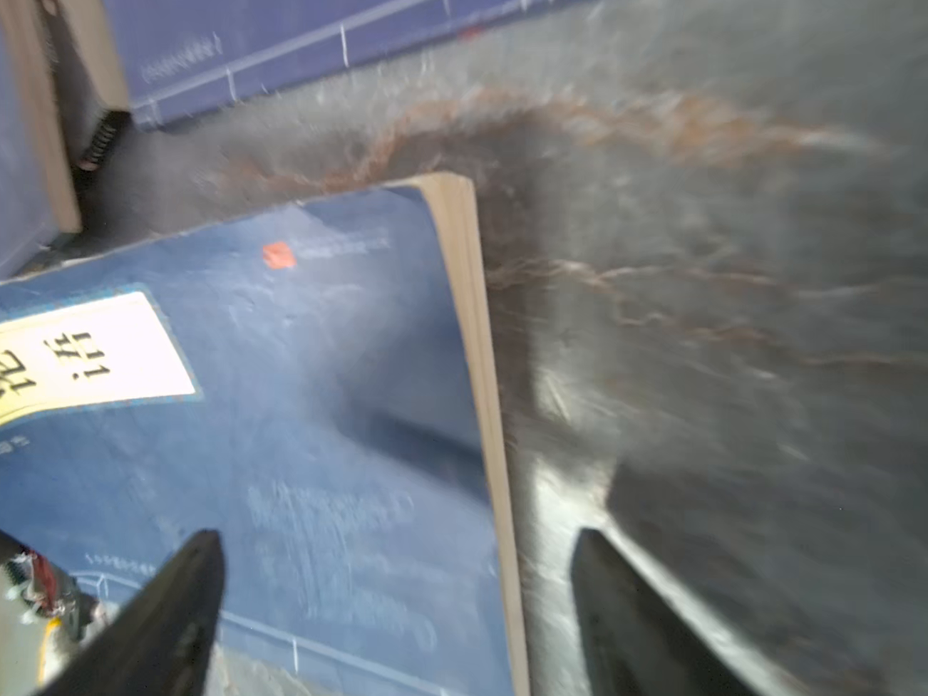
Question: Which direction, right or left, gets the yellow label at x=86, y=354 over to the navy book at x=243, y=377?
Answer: right

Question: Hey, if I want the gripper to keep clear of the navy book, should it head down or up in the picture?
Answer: down

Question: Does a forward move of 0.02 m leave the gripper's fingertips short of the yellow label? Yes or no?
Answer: yes

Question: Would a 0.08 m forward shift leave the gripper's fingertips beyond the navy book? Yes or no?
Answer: yes

